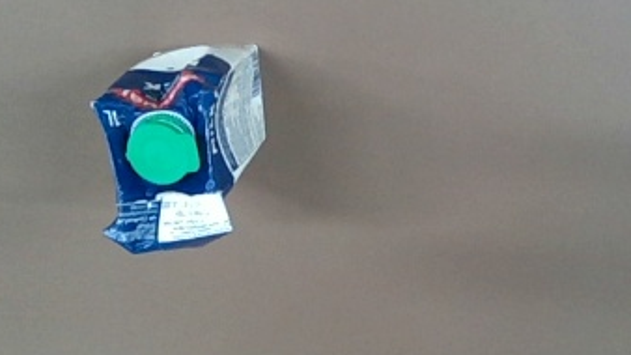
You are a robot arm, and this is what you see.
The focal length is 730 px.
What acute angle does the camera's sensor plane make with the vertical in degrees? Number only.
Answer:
73
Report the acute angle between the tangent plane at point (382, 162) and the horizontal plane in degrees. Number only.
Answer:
0
